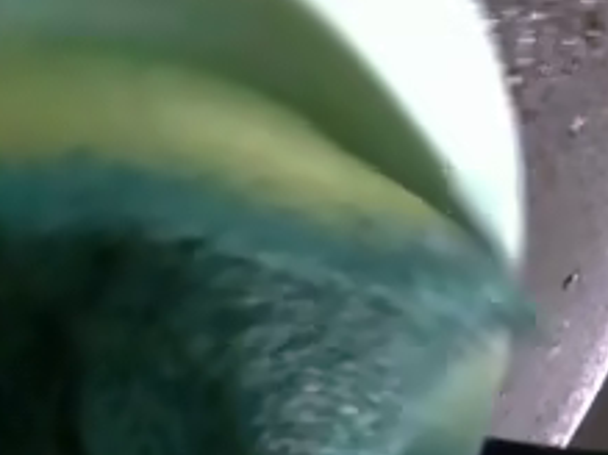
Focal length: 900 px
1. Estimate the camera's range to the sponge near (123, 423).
About 7.7 cm
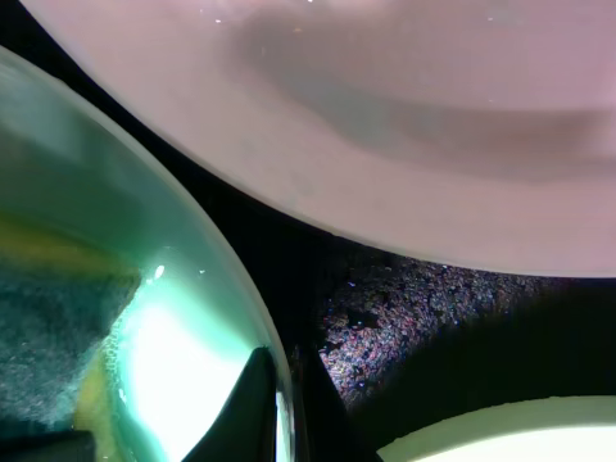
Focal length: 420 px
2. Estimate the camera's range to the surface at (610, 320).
About 10.0 cm
